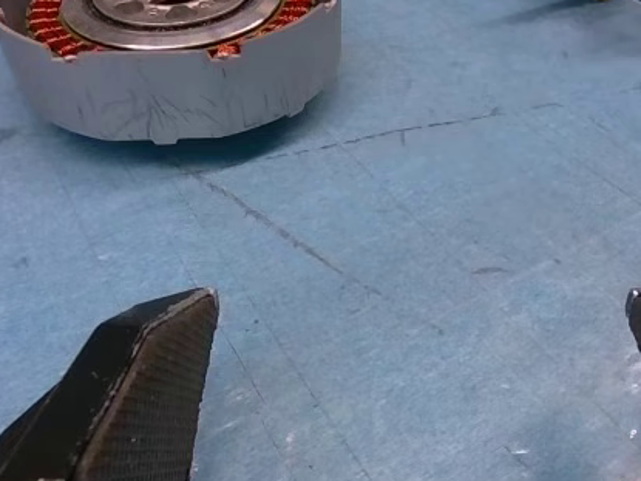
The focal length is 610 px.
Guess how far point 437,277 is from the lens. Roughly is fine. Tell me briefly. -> Somewhere near 141 millimeters.
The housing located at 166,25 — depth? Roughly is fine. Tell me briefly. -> About 166 millimeters.
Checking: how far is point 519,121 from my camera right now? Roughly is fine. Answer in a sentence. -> Its depth is about 182 millimeters.
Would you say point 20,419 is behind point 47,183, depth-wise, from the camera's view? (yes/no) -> No
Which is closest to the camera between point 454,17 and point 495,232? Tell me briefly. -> point 495,232
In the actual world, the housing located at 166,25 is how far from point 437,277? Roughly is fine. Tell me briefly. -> About 98 millimeters, straight-line.
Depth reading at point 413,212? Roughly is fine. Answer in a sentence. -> It's about 156 millimeters away.
